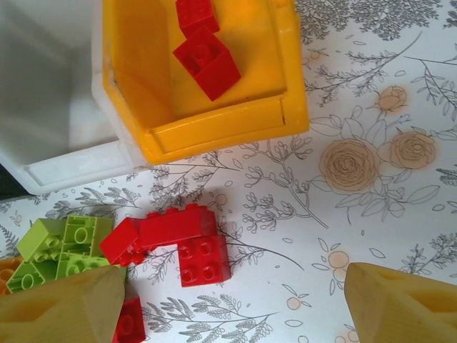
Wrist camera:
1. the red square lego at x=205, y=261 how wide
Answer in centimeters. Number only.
3.5
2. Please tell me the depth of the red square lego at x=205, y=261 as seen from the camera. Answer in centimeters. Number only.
19.3
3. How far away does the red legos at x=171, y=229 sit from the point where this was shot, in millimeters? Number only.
193
